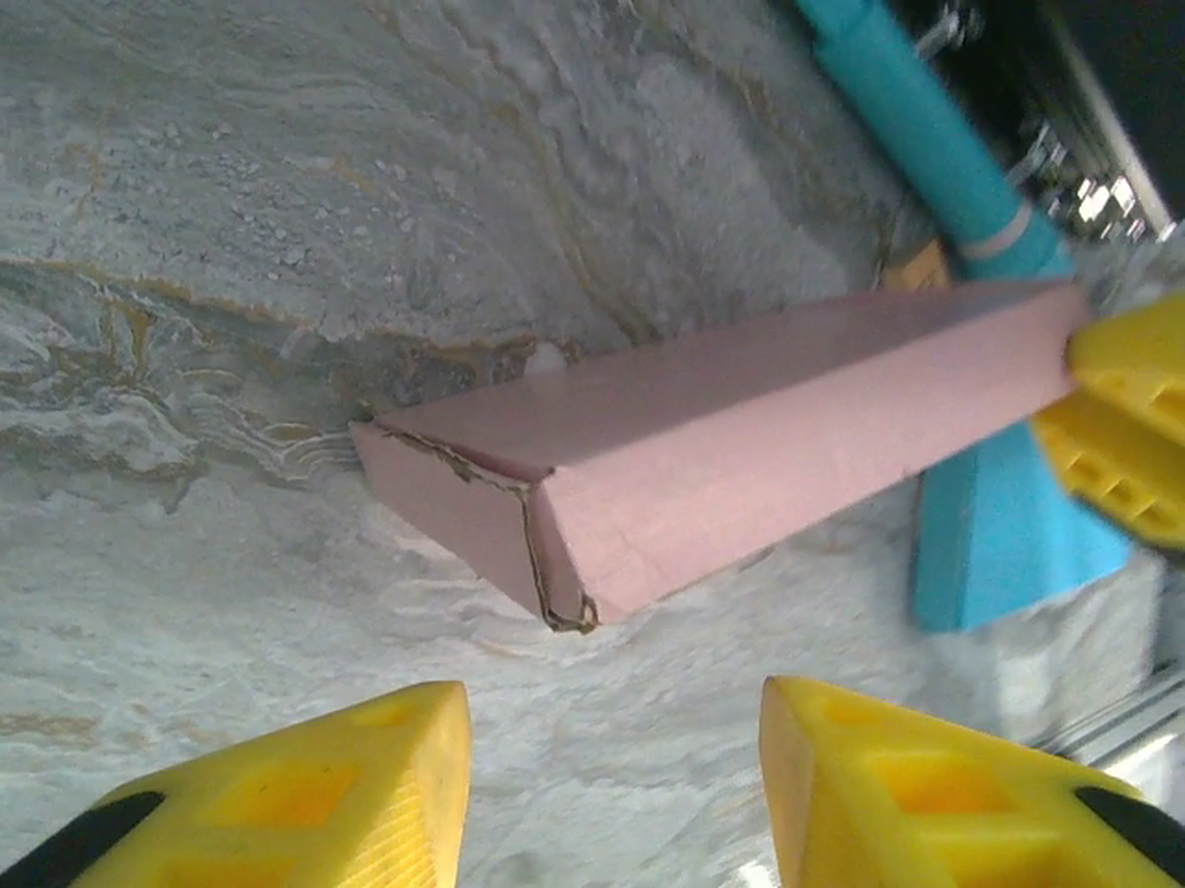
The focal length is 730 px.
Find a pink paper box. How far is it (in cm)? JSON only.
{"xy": [595, 485], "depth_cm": 13.4}
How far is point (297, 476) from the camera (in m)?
0.237
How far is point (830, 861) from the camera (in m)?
0.066
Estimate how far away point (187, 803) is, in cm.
6.2
